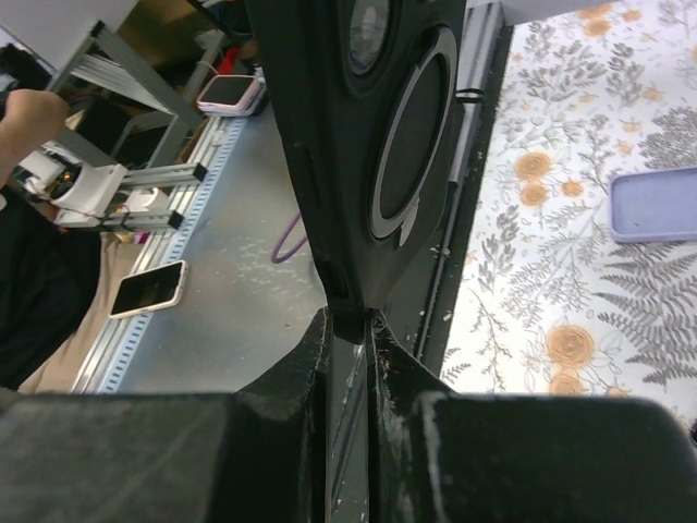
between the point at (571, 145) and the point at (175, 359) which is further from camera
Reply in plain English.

Of the point at (571, 145) and the point at (175, 359), the more remote from the camera is the point at (175, 359).

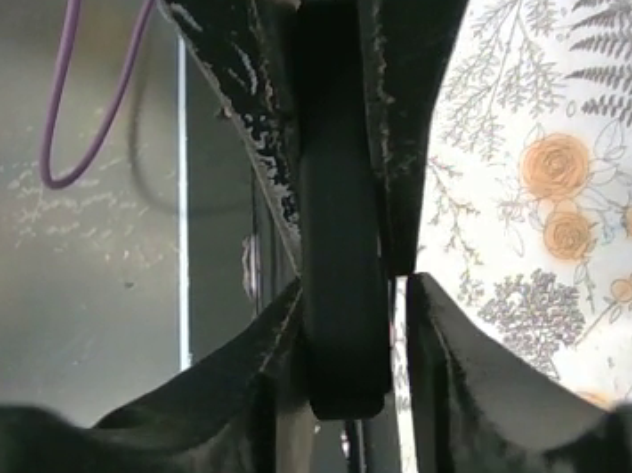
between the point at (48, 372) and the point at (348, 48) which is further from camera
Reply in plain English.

Of the point at (48, 372) and the point at (348, 48), the more remote from the camera is the point at (48, 372).

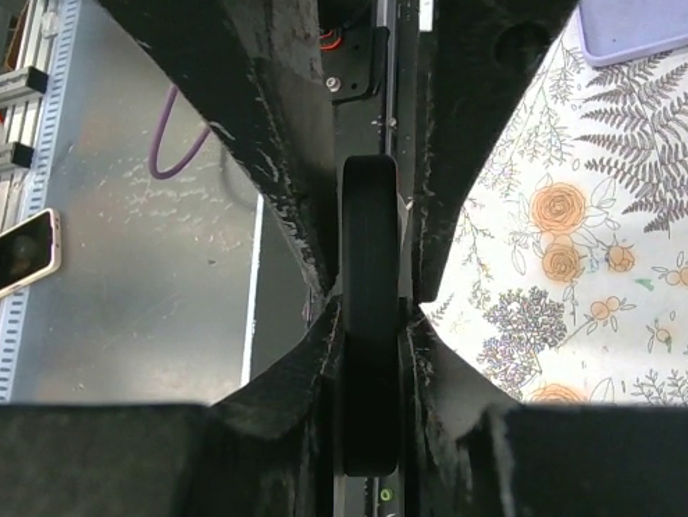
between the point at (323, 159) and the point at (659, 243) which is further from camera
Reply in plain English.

Of the point at (323, 159) and the point at (659, 243), the more remote from the camera is the point at (659, 243).

